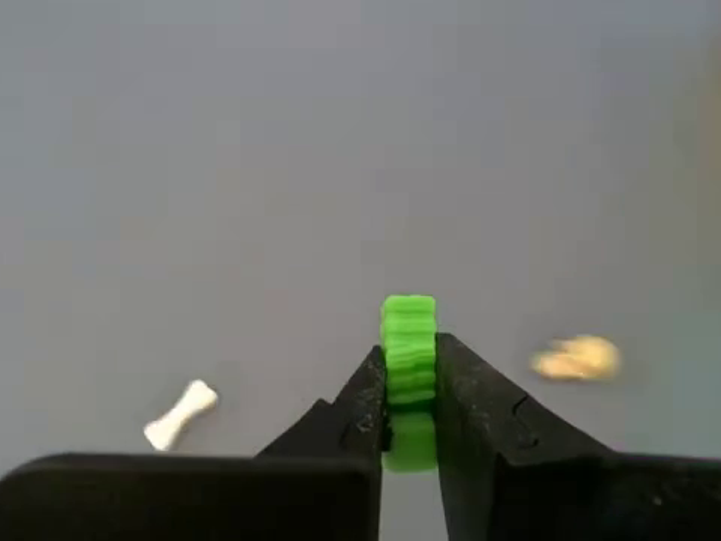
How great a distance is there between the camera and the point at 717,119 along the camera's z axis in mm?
243

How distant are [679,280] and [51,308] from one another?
242 millimetres

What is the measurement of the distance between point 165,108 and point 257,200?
67 mm

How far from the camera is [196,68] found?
0.755 feet

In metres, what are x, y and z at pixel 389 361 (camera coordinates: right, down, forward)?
(0.005, 0.017, 0.091)

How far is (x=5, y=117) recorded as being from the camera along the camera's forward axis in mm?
208

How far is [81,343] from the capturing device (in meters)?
0.17

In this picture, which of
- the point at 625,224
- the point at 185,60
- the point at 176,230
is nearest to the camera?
the point at 176,230

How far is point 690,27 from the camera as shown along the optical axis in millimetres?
273

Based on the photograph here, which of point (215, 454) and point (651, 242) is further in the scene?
point (651, 242)

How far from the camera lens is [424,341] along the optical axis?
0.313 ft

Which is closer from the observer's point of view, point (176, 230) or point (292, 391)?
point (292, 391)

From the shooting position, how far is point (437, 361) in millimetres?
90

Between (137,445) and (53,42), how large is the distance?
201mm

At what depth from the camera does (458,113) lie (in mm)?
230

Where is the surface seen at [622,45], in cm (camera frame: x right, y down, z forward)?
(13.8, -11.9, 26.1)

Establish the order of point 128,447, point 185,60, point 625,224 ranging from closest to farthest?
point 128,447, point 625,224, point 185,60

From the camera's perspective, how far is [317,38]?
0.25 metres

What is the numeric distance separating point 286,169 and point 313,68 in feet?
0.20

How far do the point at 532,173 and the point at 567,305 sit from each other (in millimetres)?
63

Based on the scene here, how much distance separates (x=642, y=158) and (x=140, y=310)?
22.5cm

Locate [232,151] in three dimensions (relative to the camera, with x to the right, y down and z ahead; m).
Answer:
(-0.056, -0.052, 0.209)

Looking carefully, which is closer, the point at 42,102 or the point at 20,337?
the point at 20,337
